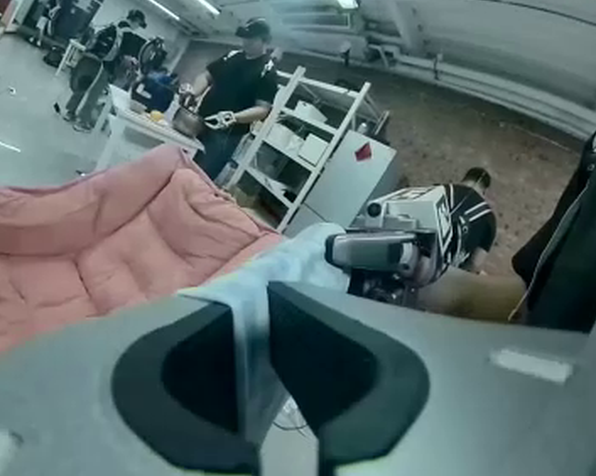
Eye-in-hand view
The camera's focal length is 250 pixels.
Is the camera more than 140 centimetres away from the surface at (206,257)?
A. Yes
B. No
B
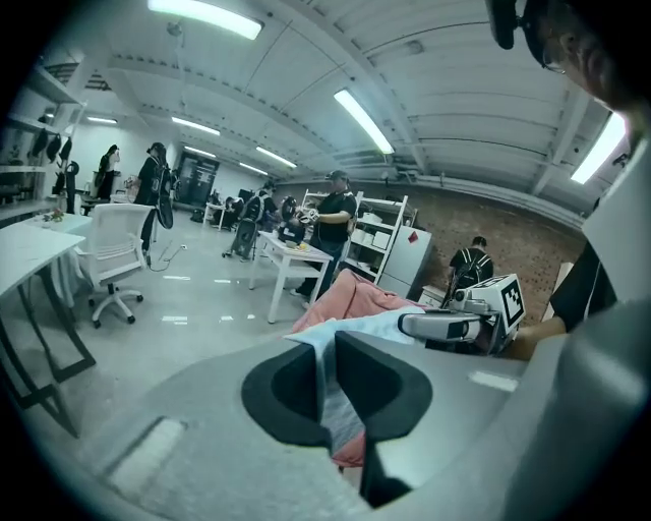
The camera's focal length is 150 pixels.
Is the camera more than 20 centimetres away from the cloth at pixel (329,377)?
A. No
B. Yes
A
